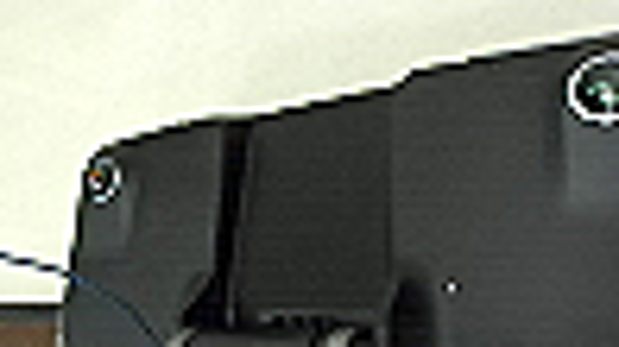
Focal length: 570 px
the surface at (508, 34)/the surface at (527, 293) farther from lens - The surface at (508, 34)
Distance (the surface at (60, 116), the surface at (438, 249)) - 93.9 cm
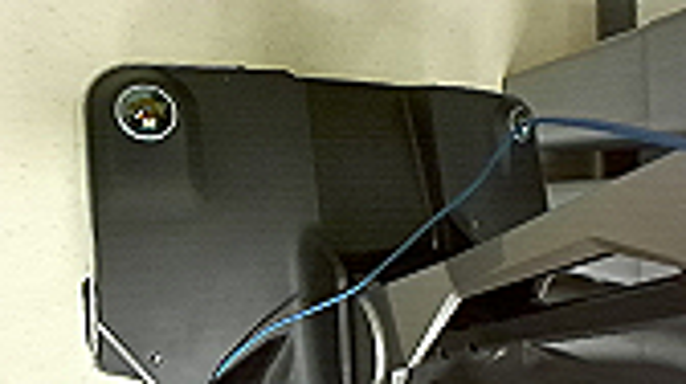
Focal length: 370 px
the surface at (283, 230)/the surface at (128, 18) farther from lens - The surface at (128, 18)
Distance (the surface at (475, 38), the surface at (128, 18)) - 79.1 cm
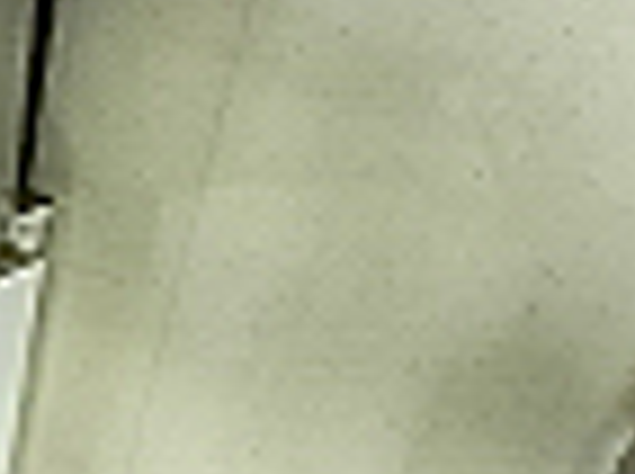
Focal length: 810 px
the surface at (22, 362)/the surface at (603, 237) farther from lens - The surface at (22, 362)
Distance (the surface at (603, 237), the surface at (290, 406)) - 39.9 cm
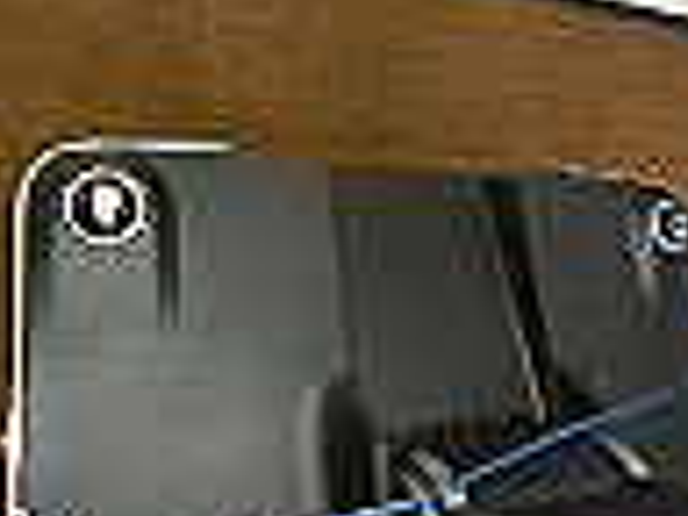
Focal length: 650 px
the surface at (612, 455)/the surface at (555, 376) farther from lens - The surface at (555, 376)
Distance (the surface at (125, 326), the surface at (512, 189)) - 36.8 cm
